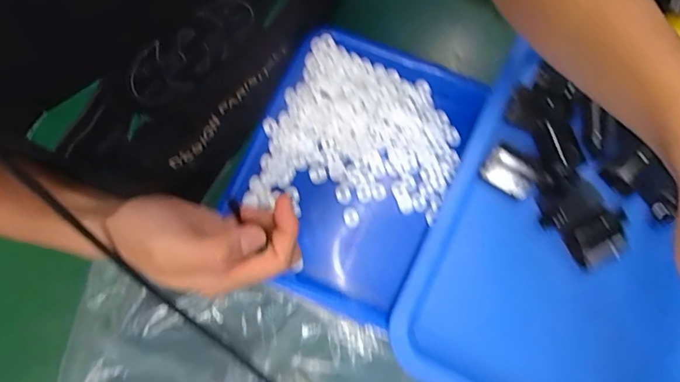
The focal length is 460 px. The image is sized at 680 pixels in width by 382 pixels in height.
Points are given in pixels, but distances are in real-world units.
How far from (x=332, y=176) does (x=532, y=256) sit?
7.48 inches

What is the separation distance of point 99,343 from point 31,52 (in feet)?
0.818

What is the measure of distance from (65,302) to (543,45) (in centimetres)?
202.4

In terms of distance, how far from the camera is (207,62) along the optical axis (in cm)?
32.0

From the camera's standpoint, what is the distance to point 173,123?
34.4 centimetres

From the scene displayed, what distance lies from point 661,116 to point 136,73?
0.298m

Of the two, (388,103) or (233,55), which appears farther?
(388,103)

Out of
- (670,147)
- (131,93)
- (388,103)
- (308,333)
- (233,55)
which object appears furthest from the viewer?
(388,103)

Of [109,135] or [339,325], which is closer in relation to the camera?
[109,135]

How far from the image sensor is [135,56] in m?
0.269

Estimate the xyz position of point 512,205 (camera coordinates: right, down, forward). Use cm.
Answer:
(15.0, 1.3, 40.3)

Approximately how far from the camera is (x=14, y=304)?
5.908ft

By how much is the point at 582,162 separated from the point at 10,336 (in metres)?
1.972

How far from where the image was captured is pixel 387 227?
0.427 meters

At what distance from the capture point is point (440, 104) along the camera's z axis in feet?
1.507

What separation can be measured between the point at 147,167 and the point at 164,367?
0.162 metres

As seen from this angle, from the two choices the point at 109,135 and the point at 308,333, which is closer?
the point at 109,135

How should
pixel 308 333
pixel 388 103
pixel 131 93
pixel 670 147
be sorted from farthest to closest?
pixel 388 103
pixel 308 333
pixel 131 93
pixel 670 147

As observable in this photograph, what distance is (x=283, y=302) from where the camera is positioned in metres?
0.395

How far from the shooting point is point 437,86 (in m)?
0.455

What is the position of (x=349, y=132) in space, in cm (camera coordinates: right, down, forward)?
(0.9, -5.5, 43.6)

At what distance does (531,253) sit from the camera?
400 millimetres

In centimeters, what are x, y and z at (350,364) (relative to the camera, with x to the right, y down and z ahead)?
(0.8, 14.3, 38.3)
